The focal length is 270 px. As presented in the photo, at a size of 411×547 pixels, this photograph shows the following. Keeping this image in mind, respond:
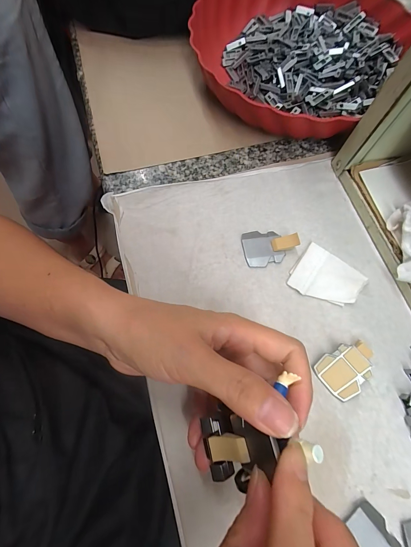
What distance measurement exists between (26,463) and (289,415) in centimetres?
23.2

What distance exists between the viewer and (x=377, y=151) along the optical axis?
25.1cm

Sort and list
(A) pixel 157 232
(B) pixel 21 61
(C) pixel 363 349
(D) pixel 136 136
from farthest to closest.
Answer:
1. (D) pixel 136 136
2. (B) pixel 21 61
3. (A) pixel 157 232
4. (C) pixel 363 349

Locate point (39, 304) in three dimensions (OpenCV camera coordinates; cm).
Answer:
(-11.4, 2.1, 18.0)

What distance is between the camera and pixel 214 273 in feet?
0.81

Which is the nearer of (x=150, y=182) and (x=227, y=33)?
(x=150, y=182)

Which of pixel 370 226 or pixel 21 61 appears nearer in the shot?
pixel 370 226

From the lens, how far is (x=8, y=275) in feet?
0.64

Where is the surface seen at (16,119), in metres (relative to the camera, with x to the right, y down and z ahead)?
(-0.279, -0.227, 0.383)

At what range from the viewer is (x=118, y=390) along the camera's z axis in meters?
0.29

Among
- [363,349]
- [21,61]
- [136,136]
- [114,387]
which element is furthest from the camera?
[136,136]

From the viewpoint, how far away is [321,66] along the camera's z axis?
11.59 inches

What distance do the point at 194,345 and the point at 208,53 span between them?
33.3cm

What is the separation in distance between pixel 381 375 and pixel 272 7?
16.97 inches

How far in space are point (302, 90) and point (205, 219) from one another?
6.96 inches

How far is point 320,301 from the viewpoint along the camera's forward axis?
0.24 meters

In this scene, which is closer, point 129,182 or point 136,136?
point 129,182

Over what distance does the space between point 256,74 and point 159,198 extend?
0.19 m

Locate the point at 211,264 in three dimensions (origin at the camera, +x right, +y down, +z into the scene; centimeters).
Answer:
(0.5, -0.8, 24.7)

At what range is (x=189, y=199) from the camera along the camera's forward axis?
0.882 ft

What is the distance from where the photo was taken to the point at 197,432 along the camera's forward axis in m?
0.17

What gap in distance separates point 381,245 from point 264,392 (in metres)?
0.20

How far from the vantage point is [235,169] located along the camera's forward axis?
280mm
